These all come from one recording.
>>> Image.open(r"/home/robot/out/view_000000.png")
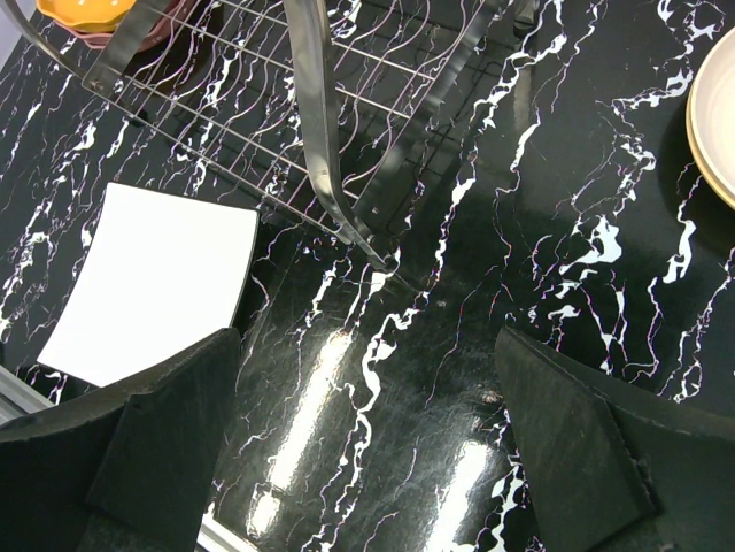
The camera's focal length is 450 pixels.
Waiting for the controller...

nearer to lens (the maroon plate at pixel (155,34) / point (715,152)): point (715,152)
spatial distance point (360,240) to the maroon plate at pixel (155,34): 42.6 cm
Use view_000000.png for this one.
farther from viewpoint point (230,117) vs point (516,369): point (230,117)
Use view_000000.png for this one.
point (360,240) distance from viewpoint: 34.6 cm
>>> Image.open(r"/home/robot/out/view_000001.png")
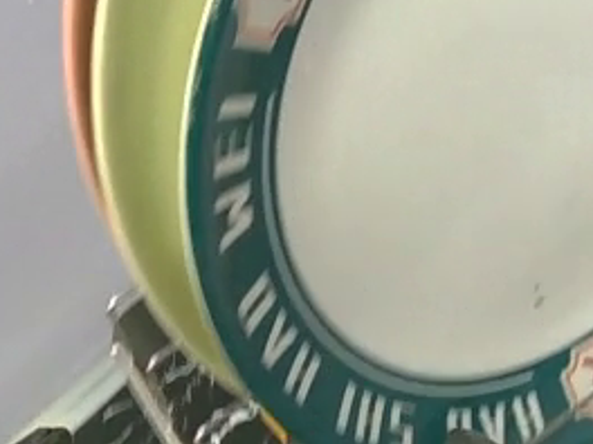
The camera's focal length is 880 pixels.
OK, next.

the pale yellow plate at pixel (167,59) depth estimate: 18.3 cm
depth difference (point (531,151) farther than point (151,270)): 3.8 cm
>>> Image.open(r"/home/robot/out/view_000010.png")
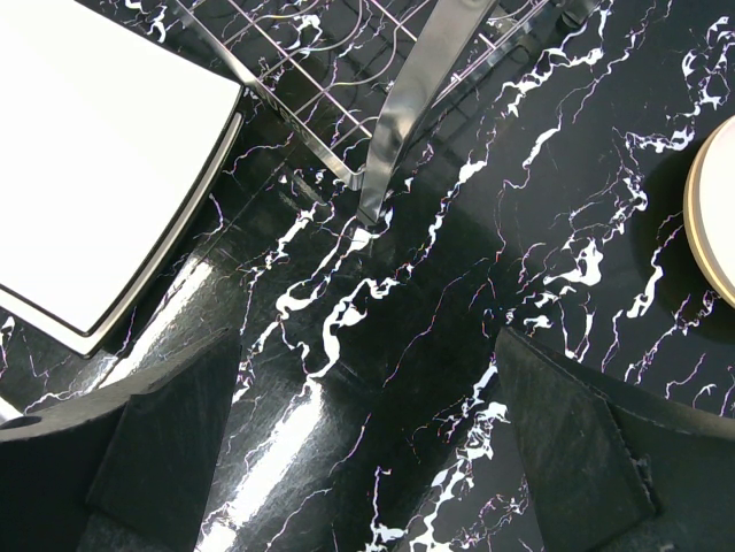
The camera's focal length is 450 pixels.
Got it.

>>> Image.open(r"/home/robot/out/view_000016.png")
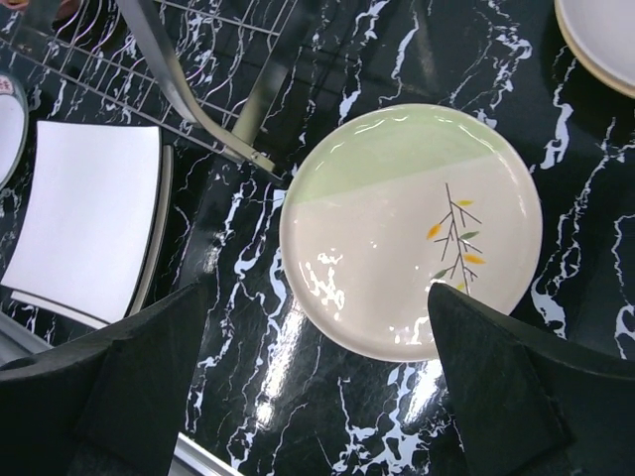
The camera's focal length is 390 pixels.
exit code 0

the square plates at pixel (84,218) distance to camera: 43.7 cm
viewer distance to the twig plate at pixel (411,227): 31.7 cm
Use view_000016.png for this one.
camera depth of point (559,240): 28.3 cm
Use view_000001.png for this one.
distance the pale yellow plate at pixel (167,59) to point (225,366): 7.5 cm
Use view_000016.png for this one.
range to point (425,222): 31.3 cm
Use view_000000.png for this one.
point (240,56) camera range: 52.3 cm
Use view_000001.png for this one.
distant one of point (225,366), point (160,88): point (225,366)
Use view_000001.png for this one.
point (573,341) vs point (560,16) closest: point (560,16)
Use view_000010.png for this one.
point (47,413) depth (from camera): 7.9 cm
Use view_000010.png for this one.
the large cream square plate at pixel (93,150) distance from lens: 32.9 cm
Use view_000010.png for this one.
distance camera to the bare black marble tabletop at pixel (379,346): 34.9 cm
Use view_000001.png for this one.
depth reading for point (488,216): 23.7 cm
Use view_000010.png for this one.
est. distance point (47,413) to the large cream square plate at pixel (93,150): 31.4 cm
